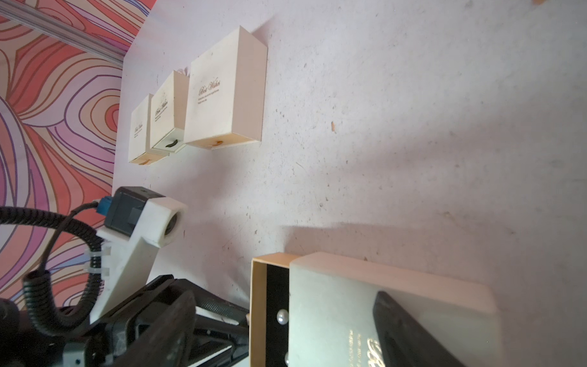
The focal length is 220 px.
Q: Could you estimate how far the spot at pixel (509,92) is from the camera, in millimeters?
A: Around 108 millimeters
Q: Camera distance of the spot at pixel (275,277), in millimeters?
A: Around 149 millimeters
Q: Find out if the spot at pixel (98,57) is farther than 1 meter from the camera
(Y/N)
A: N
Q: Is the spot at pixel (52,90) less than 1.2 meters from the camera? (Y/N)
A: Y
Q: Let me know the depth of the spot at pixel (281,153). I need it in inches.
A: Around 7.7 inches
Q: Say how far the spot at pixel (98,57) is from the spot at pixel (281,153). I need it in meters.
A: Around 0.810 meters
